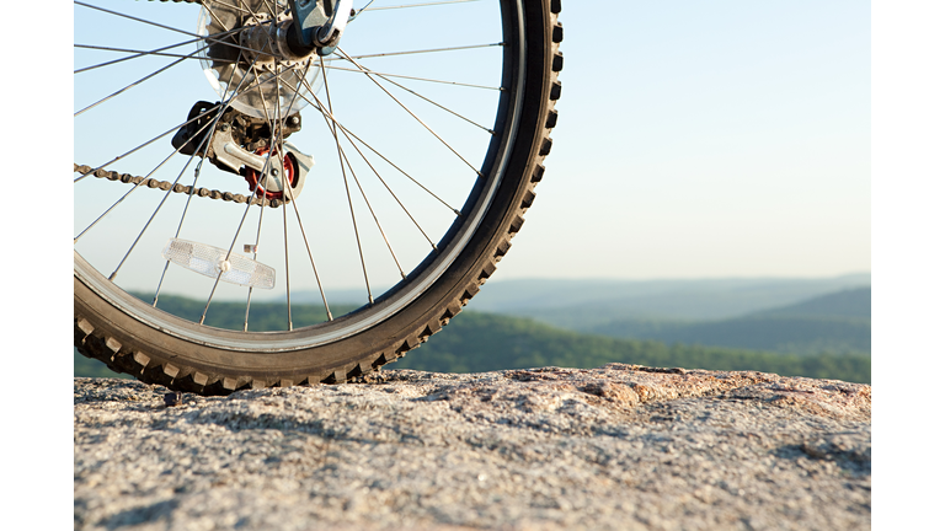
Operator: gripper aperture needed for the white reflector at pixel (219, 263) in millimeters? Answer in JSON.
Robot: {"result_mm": 26}
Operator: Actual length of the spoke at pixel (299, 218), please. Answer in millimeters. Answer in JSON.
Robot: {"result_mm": 238}
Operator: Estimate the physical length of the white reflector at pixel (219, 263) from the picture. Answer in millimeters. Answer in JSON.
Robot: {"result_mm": 102}
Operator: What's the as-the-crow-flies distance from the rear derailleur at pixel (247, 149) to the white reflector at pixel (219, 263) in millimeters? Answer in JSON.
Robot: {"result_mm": 140}
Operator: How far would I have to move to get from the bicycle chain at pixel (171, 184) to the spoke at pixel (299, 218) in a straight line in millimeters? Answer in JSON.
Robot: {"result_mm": 121}
